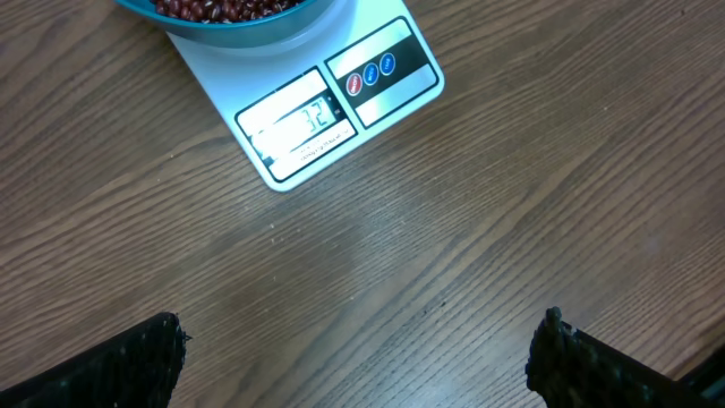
camera to the display at pixel (297, 119) distance pls
Answer in m. Return JSON.
Answer:
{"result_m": 0.257}
How far is point (118, 96) from where the picture was taken? Answer in m. Return JSON.
Answer:
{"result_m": 0.261}
Is the white scale at pixel (339, 102) more than 0.2m from where the picture was taken? Return JSON.
Answer:
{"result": true}
